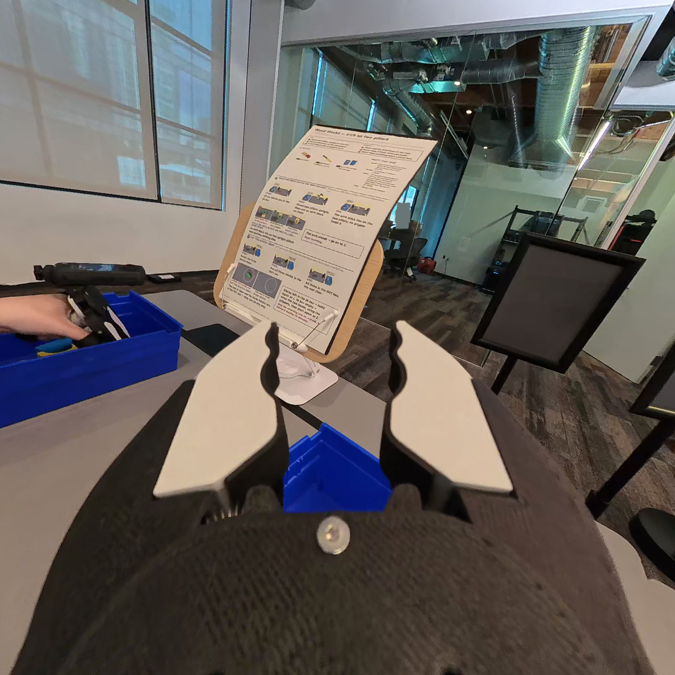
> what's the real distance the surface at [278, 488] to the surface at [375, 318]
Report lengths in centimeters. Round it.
~306 cm.
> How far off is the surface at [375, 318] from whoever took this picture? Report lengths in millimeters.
~3314 mm.
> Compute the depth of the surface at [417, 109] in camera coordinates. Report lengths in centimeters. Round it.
~474 cm.
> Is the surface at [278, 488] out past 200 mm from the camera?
Yes.
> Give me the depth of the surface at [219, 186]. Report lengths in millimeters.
~3294 mm.
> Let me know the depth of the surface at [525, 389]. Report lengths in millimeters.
~2456 mm.
